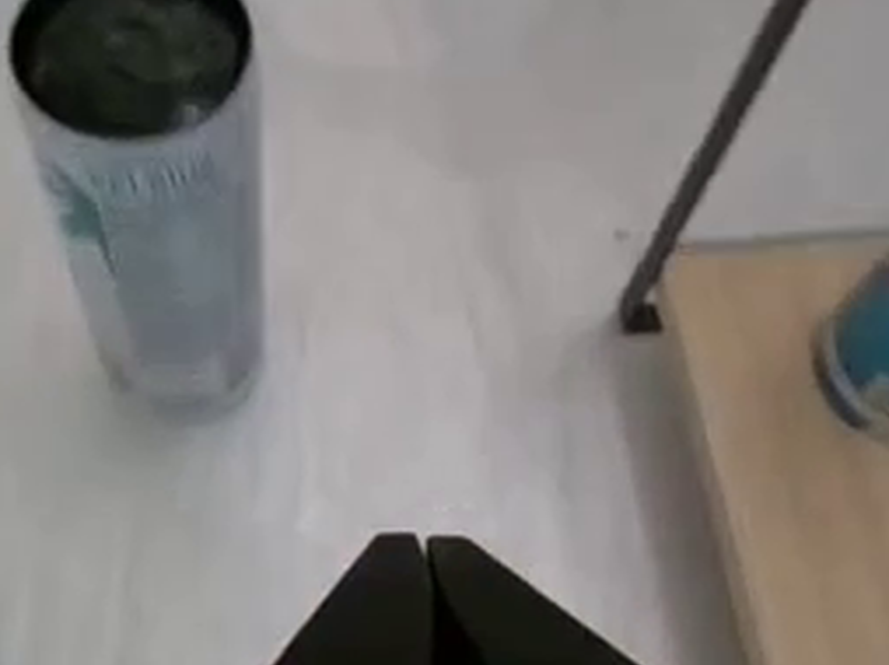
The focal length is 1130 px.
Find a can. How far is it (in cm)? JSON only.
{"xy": [131, 36], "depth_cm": 25.5}
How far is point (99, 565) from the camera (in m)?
0.36
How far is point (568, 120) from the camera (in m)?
0.45
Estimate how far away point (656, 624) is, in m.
0.36
